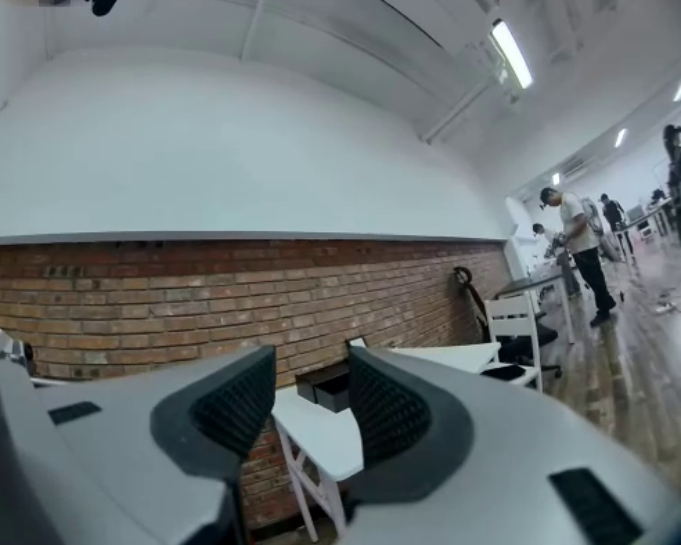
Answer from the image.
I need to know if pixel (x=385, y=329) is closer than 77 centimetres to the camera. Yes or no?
no
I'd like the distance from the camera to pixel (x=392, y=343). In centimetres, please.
109.6 centimetres
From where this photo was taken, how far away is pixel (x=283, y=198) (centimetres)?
94.4 centimetres
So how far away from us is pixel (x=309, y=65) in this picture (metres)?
1.356 metres
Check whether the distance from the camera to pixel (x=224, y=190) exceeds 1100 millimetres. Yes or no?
no
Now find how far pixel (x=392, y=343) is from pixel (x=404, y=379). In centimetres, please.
109.9 centimetres
